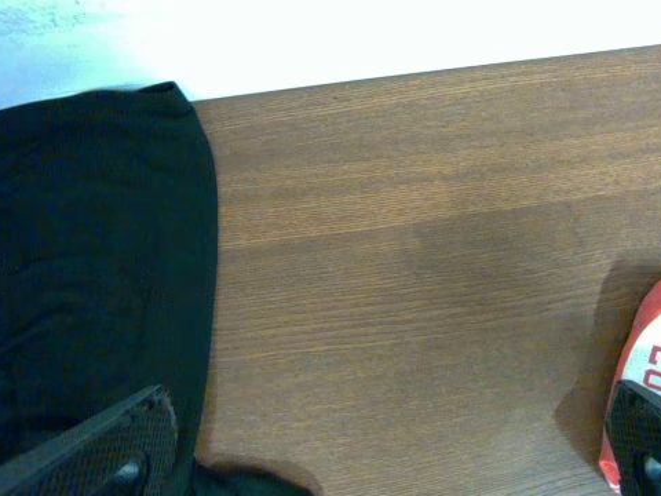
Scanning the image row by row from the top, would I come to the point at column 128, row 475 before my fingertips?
No.
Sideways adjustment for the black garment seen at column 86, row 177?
280 mm to the left, roughly.
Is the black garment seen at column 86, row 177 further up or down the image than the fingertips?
The black garment seen at column 86, row 177 is further up in the image.
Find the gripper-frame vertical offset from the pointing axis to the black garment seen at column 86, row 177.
The gripper should go 46 mm down.
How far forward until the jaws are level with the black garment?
317 mm ahead.
